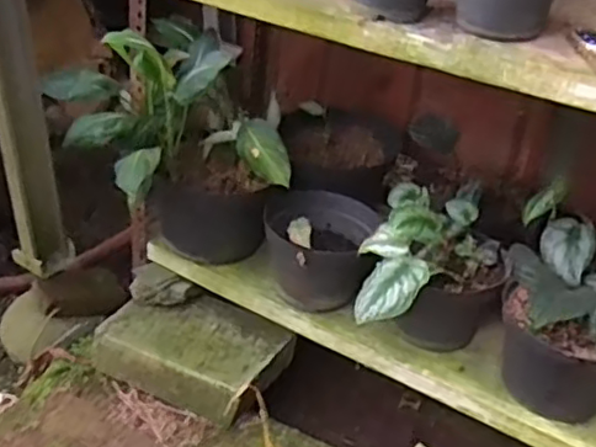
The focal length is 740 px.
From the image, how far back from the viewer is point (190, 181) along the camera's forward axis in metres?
1.171

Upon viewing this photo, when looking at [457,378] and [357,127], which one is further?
[357,127]

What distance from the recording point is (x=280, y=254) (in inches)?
45.03

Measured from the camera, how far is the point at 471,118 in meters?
1.432

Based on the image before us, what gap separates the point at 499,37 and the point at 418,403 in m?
0.685

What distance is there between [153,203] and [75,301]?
9.98 inches

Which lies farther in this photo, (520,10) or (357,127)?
(357,127)

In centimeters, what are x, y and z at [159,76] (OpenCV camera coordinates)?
(-19.3, -20.4, 101.2)

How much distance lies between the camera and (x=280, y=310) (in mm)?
1141

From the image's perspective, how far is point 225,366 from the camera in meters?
1.120

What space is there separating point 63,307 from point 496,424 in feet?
2.365

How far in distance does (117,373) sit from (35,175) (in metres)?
0.376

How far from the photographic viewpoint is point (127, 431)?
108.3 cm

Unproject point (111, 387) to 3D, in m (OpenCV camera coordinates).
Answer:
(-0.292, 0.256, 1.149)

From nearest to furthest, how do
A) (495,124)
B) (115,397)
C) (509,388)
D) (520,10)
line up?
(520,10)
(509,388)
(115,397)
(495,124)

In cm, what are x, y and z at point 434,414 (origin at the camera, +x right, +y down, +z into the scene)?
(22.6, 31.9, 127.6)

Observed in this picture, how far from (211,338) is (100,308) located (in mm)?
249

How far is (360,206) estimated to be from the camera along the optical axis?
1189 millimetres

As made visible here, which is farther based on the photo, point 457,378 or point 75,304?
point 75,304

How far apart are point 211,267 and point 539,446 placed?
53.0 centimetres

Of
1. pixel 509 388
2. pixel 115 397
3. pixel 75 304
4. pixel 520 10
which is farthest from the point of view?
pixel 75 304

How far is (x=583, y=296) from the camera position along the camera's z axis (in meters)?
0.968

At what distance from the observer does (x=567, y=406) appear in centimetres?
100.0
